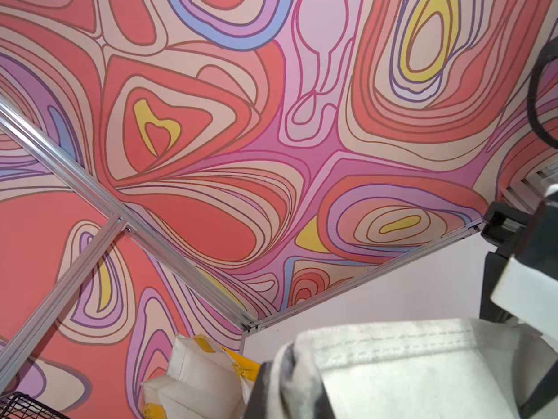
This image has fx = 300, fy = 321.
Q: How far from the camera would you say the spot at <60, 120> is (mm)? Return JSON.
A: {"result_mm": 626}
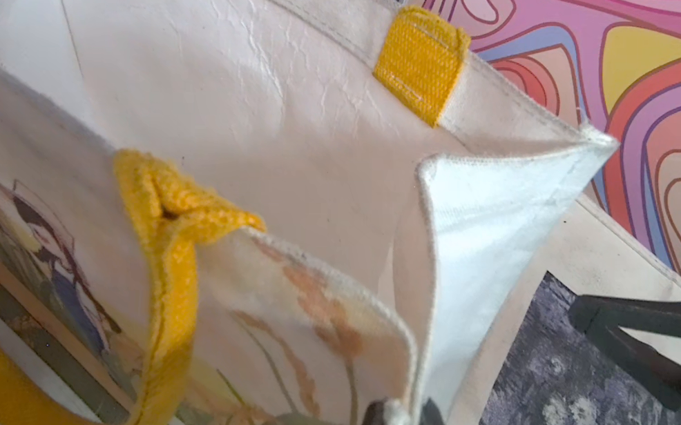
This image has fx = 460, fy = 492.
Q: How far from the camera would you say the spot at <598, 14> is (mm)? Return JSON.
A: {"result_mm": 469}
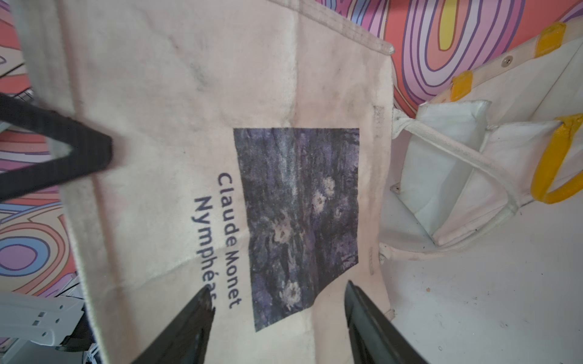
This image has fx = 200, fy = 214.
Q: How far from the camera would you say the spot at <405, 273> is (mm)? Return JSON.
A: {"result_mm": 383}
